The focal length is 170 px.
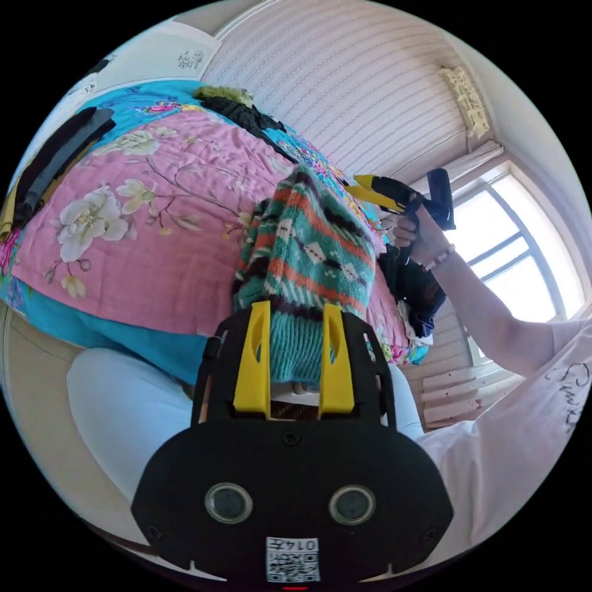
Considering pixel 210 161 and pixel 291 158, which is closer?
pixel 210 161

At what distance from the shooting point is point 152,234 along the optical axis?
18.9 centimetres

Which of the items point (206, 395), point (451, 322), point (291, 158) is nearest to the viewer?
point (206, 395)

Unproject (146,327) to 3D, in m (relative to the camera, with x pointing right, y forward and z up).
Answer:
(-0.198, 0.173, -0.032)

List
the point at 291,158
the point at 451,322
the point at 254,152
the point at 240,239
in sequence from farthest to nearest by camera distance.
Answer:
the point at 451,322, the point at 291,158, the point at 254,152, the point at 240,239

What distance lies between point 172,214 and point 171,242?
0.057 m

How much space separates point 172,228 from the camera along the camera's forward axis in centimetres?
21.5

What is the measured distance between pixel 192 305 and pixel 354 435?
243 mm

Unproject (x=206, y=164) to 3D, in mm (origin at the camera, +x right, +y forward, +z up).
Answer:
(-225, 310, 339)

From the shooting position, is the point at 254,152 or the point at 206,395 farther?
the point at 254,152

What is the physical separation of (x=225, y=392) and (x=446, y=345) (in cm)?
208.7

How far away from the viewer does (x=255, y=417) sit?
0.193 ft

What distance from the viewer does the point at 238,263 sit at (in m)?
0.280

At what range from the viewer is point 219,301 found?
24.7cm

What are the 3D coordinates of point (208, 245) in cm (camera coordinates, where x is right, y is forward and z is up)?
(-14.7, 25.5, 9.3)

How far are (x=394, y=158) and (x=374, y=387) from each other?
8.686 ft

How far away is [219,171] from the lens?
326mm

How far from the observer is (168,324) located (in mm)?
193

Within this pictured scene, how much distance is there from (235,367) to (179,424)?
19.1 cm

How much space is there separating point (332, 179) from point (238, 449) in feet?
4.761

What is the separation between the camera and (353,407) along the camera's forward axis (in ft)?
0.199

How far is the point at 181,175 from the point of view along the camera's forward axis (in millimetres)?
248

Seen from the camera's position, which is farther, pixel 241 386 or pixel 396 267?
pixel 396 267
